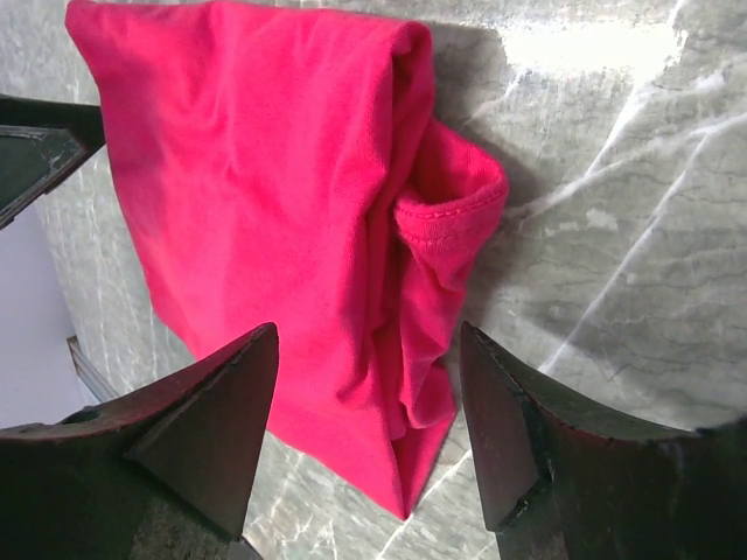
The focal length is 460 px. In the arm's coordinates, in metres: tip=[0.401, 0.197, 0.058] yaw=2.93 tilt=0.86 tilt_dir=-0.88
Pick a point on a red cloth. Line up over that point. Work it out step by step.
Red cloth: pixel (297, 193)
Where the gripper would land: (405, 314)
Error right in the picture ≈ -0.051 m
Error up in the picture ≈ 0.036 m
Picture right, in the arm's axes = (cos(yaw), sin(yaw)) = (cos(2.93), sin(2.93)) = (-0.978, 0.210)
Picture up, in the arm's axes = (-sin(yaw), cos(yaw)) = (-0.210, -0.978)
Move = error right × picture right + error up × picture up = -0.051 × (-0.978, 0.210) + 0.036 × (-0.210, -0.978) = (0.042, -0.046) m
Target = tip + move = (0.401, 0.197) + (0.042, -0.046) = (0.443, 0.151) m
Length of the move = √(0.042² + (-0.046)²) = 0.062 m
Lined up before moving (within 0.02 m)? 0.062 ≥ 0.02, so no
